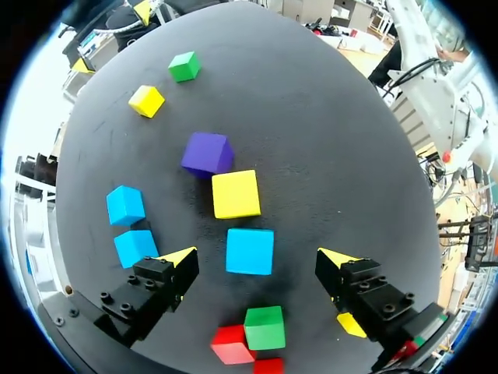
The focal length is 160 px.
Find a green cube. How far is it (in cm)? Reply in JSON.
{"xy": [264, 328], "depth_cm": 9.1}
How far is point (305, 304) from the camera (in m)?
0.119
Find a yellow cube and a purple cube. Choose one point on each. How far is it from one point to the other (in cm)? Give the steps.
Yellow cube: at (235, 194), depth ~ 10.9 cm
Purple cube: at (208, 153), depth ~ 11.5 cm
Difference in the image plane ~ 3.7 cm
Depth difference = 11.5 - 10.9 = 0.6 cm
Total distance = sqrt(difference in the image plane**2 + depth difference**2) = sqrt(3.7**2 + 0.6**2) = 3.7 cm
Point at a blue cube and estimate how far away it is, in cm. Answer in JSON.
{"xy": [249, 251], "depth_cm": 10.3}
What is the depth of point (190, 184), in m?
0.143
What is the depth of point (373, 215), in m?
0.131
